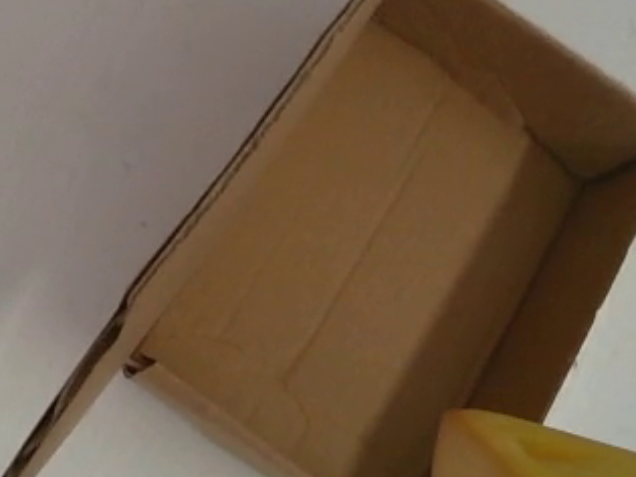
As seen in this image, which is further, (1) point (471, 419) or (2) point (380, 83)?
(2) point (380, 83)

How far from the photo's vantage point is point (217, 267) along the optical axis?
248mm

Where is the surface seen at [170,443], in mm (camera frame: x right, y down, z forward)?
(-44, 61, 240)

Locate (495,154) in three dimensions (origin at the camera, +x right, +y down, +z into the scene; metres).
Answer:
(0.060, -0.029, 0.284)

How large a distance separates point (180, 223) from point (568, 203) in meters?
0.136

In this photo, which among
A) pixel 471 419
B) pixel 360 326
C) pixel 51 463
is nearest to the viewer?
pixel 471 419

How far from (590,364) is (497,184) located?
68 mm

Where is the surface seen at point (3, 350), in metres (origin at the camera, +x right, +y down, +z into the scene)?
(-0.092, 0.033, 0.225)

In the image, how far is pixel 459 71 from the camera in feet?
0.912

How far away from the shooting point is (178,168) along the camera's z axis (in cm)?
24.8

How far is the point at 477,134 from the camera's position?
28.3cm

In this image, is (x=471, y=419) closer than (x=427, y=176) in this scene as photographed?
Yes

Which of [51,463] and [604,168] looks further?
[604,168]

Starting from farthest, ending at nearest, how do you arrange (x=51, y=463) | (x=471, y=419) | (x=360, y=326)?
1. (x=360, y=326)
2. (x=51, y=463)
3. (x=471, y=419)

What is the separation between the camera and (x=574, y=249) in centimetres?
27.3

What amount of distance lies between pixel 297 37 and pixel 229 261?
3.15 inches

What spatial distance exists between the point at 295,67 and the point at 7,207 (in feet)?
0.345

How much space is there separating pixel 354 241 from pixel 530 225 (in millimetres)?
64

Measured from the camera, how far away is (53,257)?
232mm

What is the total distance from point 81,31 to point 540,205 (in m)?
0.166

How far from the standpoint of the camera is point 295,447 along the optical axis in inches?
9.86

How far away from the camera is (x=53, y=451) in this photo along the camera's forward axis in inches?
8.96

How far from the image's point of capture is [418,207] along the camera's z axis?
0.273m
